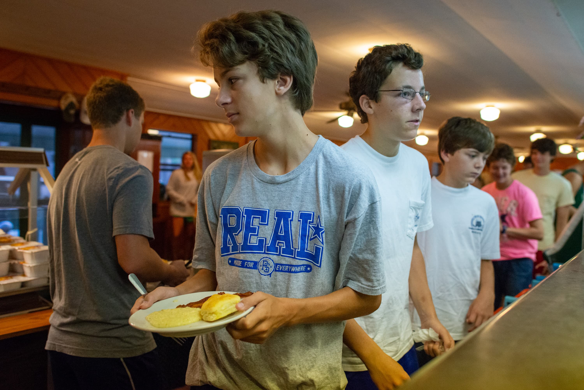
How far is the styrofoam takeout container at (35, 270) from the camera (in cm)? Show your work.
Opposite edges: (23, 270), (48, 269)
Physical span ≈ 14.1 cm
Span in pixels = √((48 − 23)² + (270 − 269)²) = 25 px
Focal length ≈ 400 px
Depth = focal length × physical span / span in pixels = 400 × 14.1 / 25 = 225.6 cm
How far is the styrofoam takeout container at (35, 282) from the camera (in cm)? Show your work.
Opposite edges: (21, 284), (48, 280)
Physical span ≈ 15.3 cm
Span in pixels = √((48 − 21)² + (284 − 280)²) = 27 px
Depth = focal length × physical span / span in pixels = 400 × 15.3 / 27 = 226.7 cm
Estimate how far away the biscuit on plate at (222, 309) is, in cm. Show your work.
Opposite edges: (200, 313), (239, 296)
Physical span ≈ 9.1 cm
Span in pixels = √((239 − 200)² + (313 − 296)²) = 43 px
Depth = focal length × physical span / span in pixels = 400 × 9.1 / 43 = 84.7 cm
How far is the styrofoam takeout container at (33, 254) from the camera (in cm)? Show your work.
Opposite edges: (23, 256), (49, 253)
Physical span ≈ 14.4 cm
Span in pixels = √((49 − 23)² + (256 − 253)²) = 26 px
Depth = focal length × physical span / span in pixels = 400 × 14.4 / 26 = 221.5 cm
